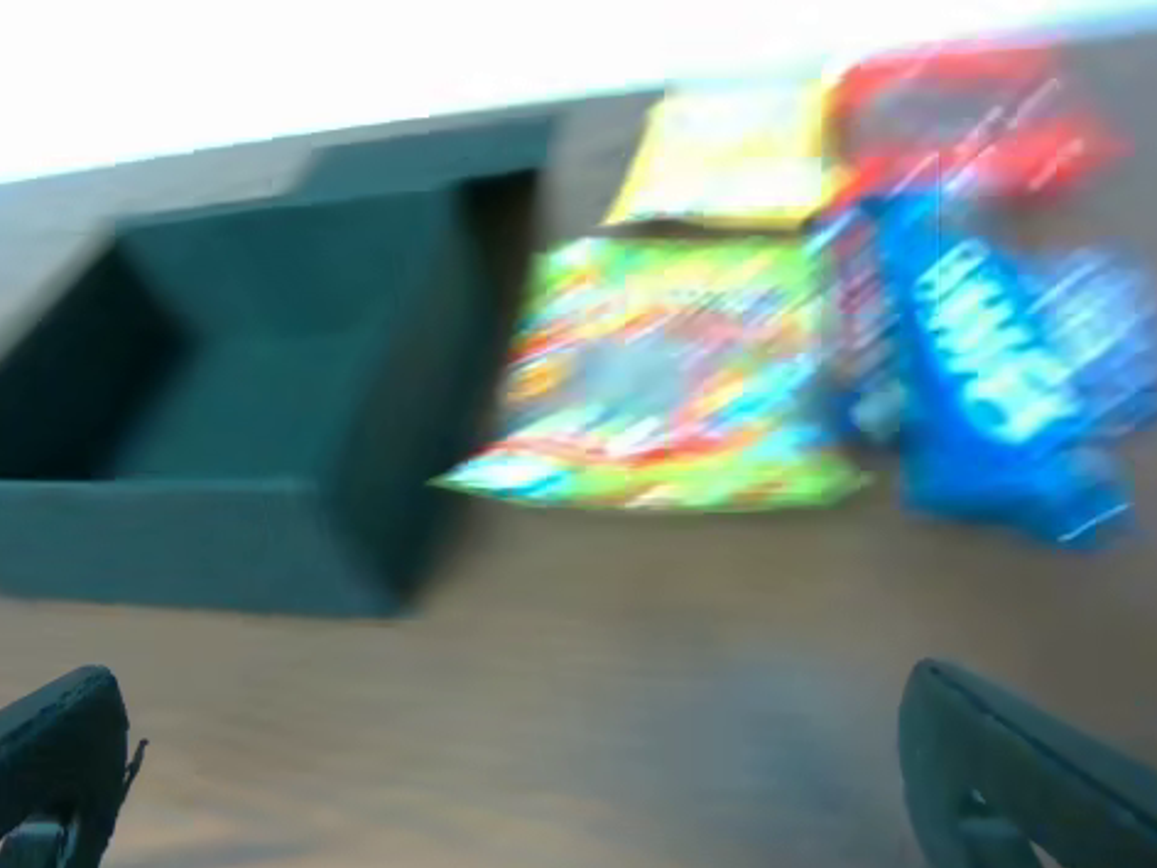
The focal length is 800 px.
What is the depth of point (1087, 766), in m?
0.067
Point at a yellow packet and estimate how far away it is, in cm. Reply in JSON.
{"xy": [734, 170], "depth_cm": 41.9}
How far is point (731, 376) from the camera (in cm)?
31.5
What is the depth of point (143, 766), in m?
0.275
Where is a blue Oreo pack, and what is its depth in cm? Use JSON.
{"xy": [1006, 467], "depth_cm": 24.1}
